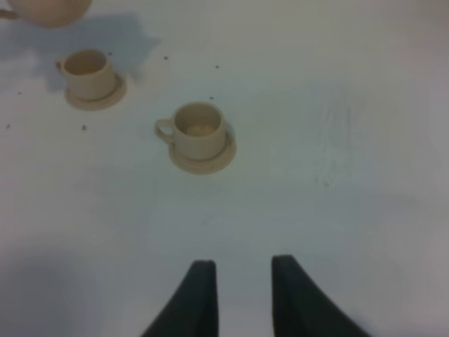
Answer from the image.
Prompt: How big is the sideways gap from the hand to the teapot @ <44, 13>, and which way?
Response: Left by 18.0 cm.

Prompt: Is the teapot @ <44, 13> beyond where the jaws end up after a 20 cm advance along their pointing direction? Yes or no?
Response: Yes.

